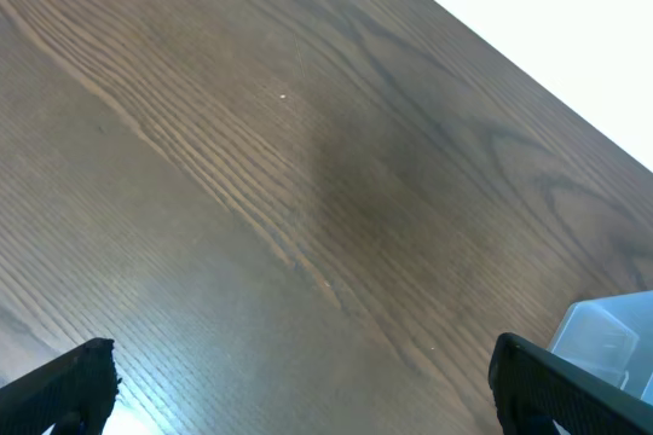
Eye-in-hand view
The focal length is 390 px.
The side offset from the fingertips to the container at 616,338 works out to 12.8 in to the right.
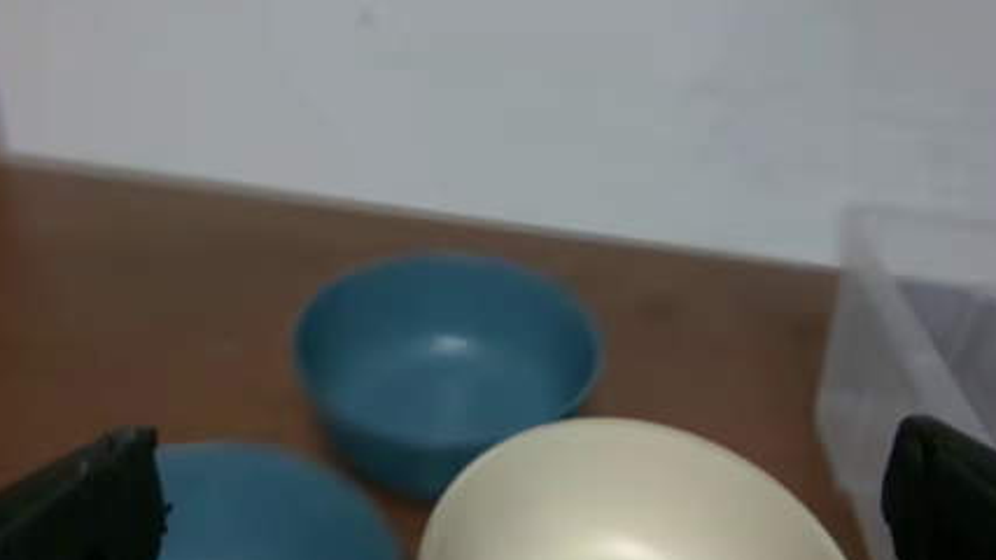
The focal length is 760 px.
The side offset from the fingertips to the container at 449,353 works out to 1.5 in to the left.
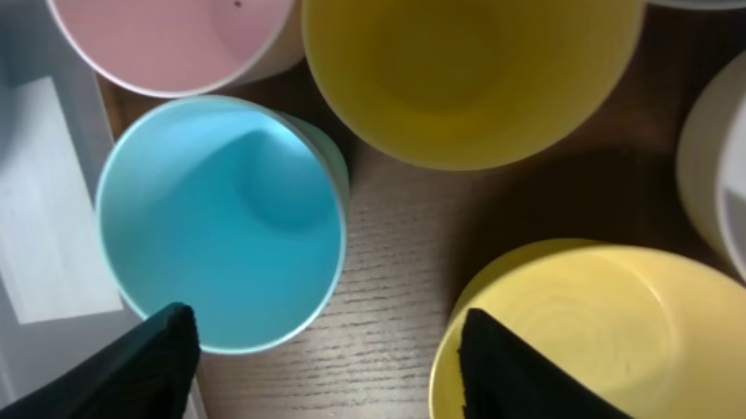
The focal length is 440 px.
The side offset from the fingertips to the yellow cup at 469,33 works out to 2.3 in to the right.
